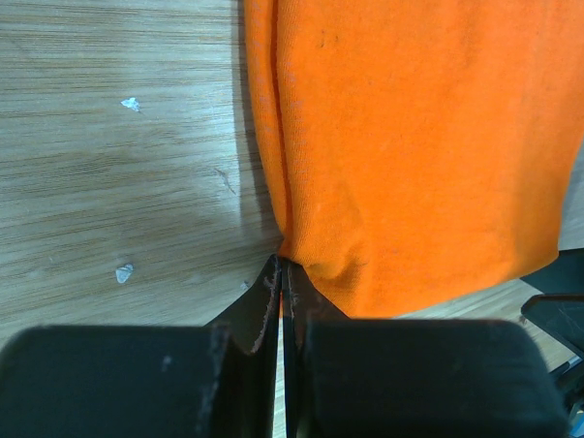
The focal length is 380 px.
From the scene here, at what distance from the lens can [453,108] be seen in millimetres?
163

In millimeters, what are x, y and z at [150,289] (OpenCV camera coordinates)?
(-48, 24, 130)

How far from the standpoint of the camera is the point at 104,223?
115 mm

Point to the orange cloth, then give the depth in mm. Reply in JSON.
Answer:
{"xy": [416, 130], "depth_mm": 159}

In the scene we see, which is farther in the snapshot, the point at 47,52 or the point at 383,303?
the point at 383,303

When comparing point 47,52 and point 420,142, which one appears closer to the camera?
point 47,52

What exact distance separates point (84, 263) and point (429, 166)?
0.140m

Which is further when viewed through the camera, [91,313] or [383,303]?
[383,303]

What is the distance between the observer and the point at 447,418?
0.030m

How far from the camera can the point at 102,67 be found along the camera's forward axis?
101mm

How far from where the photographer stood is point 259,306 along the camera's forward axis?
94mm

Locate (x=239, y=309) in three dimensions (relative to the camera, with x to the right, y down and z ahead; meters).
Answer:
(-0.013, 0.022, 0.092)

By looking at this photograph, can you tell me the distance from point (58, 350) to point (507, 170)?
0.211 metres

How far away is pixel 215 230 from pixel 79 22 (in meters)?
0.072

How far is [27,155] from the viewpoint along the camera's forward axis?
99 millimetres

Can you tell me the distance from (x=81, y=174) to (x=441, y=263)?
161mm

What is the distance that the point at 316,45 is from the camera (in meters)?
0.124

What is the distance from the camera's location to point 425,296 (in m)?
0.189
